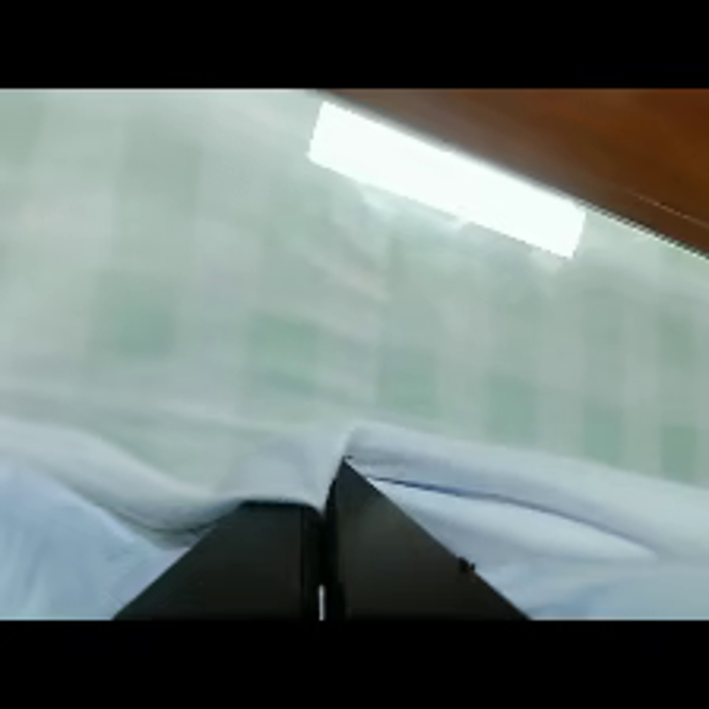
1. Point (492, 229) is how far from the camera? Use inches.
Somewhere near 18.8 in.
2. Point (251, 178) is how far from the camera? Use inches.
Somewhere near 15.9 in.
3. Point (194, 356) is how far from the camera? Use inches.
Somewhere near 14.6 in.
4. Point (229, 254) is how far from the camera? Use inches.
Somewhere near 15.3 in.
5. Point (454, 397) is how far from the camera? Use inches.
Somewhere near 17.3 in.
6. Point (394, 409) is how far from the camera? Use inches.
Somewhere near 16.5 in.
